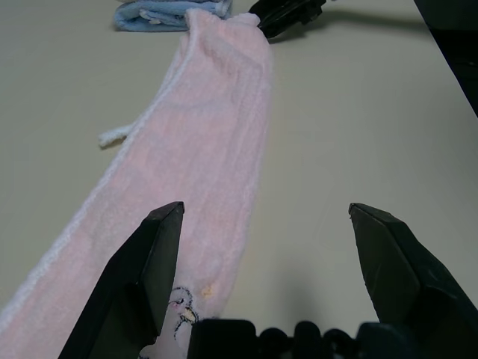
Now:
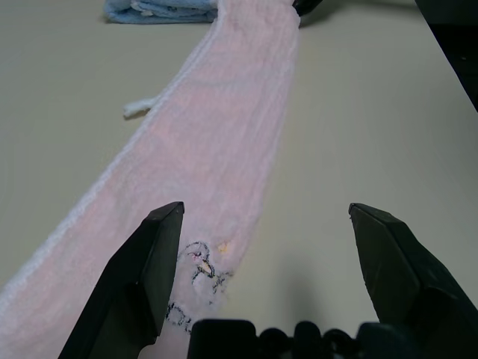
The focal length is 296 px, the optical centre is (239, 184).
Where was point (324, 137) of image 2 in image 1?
[321, 133]
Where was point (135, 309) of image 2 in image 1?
on the gripper
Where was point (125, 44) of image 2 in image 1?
[135, 50]
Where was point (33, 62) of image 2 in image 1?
[49, 66]
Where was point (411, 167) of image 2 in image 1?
[401, 158]
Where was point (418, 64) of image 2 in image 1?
[409, 67]
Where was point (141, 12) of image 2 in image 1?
[149, 20]
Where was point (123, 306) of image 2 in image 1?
on the gripper
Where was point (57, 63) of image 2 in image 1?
[71, 67]
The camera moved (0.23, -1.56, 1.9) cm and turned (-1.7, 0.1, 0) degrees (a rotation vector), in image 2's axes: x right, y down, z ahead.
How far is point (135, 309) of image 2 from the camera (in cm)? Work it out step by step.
Same point in image 1: it moves with the camera, so can't triangulate
Estimated depth ≈ 7.8 cm
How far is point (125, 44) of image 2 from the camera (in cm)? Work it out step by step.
Same point in image 1: (135, 50)
Lens distortion: small
With the camera's turn undone = (135, 50) rotated by (1.7, -0.1, 0) degrees = (133, 39)
Shift in x = 133 - 125 = 8 px, too small to triangulate
Estimated depth ≈ 37.5 cm
